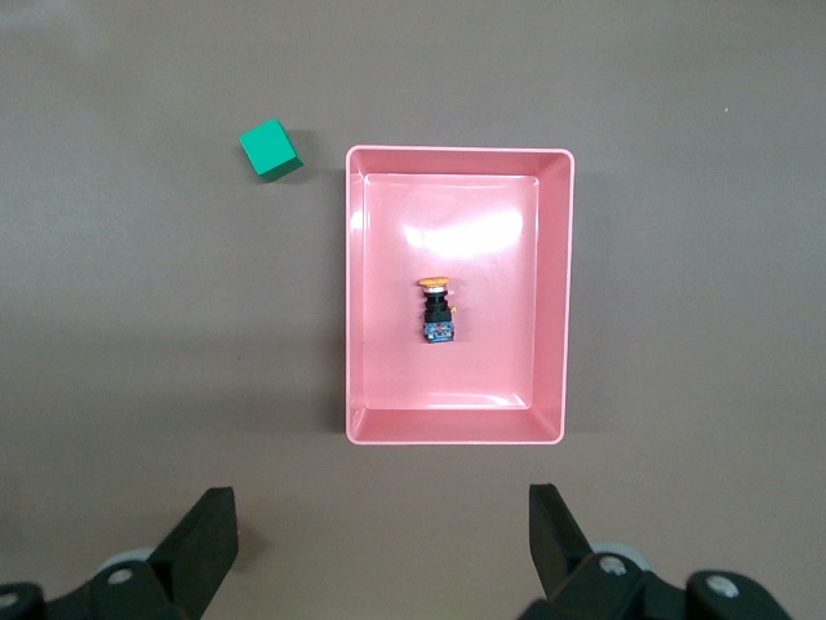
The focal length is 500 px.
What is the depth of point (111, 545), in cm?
65.3
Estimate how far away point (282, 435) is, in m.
0.645
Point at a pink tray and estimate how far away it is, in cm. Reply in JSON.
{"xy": [478, 216], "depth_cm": 62.3}
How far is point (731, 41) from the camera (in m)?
0.609
